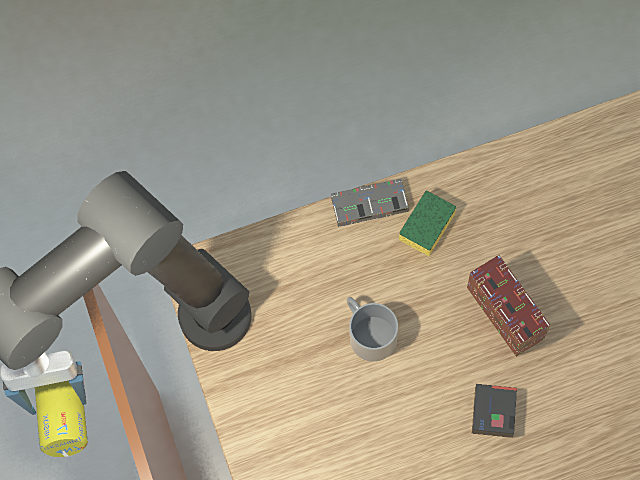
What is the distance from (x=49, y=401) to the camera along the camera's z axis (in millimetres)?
2211

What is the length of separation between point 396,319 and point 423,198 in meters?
0.262

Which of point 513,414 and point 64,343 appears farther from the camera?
point 64,343

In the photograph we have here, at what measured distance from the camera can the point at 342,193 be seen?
2.593 meters

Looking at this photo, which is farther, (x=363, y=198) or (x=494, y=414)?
(x=363, y=198)

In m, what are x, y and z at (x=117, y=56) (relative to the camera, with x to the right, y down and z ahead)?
(-0.556, -0.504, 3.737)

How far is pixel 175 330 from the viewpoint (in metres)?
3.448

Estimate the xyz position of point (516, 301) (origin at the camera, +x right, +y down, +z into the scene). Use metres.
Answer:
(0.352, 0.110, 2.438)

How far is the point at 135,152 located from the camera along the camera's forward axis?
3631mm

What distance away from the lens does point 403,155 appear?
3.603m

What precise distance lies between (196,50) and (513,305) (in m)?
1.603

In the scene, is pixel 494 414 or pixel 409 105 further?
pixel 409 105

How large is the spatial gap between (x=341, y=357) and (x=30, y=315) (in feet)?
2.412

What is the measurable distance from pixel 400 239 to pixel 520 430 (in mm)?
421

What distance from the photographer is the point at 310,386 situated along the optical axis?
97.76 inches

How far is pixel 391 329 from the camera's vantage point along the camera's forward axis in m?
2.513

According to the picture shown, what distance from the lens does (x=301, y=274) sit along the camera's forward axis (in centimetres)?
256.2

